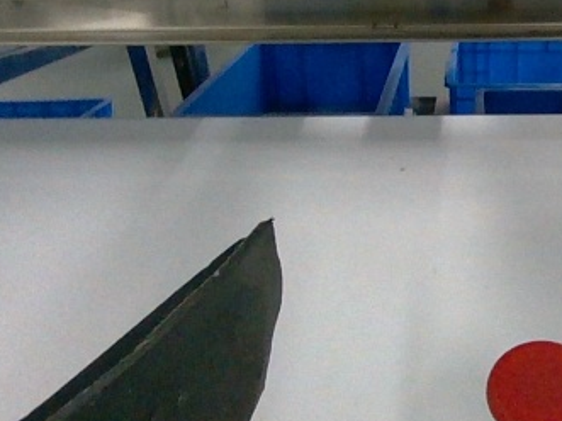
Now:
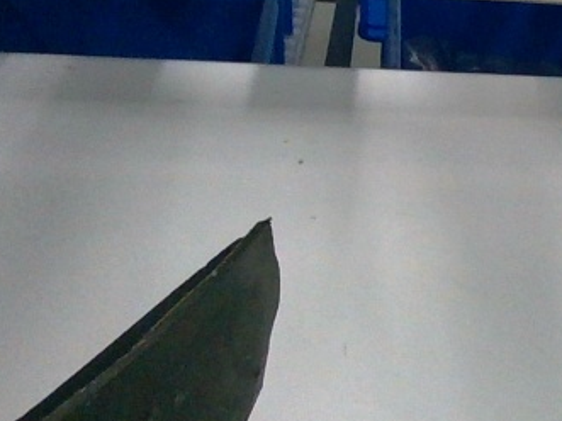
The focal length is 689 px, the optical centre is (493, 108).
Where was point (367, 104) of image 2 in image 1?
[450, 135]
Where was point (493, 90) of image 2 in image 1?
[545, 124]
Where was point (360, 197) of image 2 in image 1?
[446, 190]
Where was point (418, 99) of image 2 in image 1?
[488, 131]
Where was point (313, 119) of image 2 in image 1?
[411, 146]
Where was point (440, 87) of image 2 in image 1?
[505, 124]
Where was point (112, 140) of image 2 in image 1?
[273, 162]
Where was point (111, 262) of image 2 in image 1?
[276, 229]
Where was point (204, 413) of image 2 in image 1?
on the gripper
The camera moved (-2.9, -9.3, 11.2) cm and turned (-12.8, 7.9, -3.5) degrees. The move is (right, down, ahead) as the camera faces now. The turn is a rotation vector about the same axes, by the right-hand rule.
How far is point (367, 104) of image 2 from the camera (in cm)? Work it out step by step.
Same point in image 1: (450, 135)
Lens distortion: small
Corrected for the turn = (450, 135) rotated by (12.8, -7.9, 3.5) degrees = (354, -27)
Parallax in y = -27 − 104 = -131 px
Pixels from centre = -27 − 108 = -135 px
Depth = (focal length × move down − pixels from centre × move ahead) ÷ parallax = (689 × (-9.3) − (-135) × 11.2) ÷ (-131) = (-6407.7 − (-1512)) ÷ (-131) = -4895.7 ÷ (-131) = 37.4 cm
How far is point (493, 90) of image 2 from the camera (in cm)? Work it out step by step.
Same point in image 1: (545, 124)
Lens distortion: small
Corrected for the turn = (545, 124) rotated by (12.8, -7.9, 3.5) degrees = (453, -32)
Parallax in y = -32 − 90 = -122 px
Pixels from centre = -32 − 108 = -140 px
Depth = (focal length × move down − pixels from centre × move ahead) ÷ parallax = (689 × (-9.3) − (-140) × 11.2) ÷ (-122) = (-6407.7 − (-1568)) ÷ (-122) = -4839.7 ÷ (-122) = 39.7 cm
